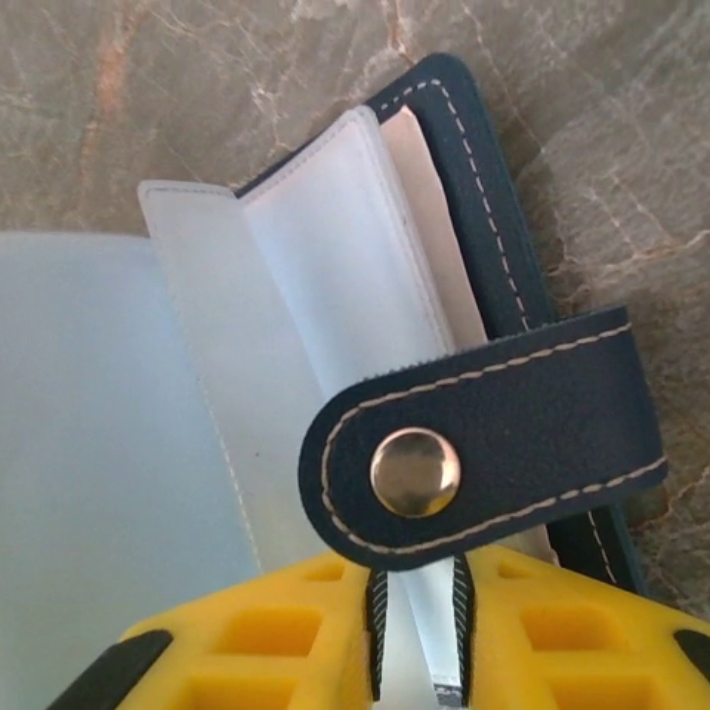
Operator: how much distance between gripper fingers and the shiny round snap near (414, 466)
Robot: About 45 mm.
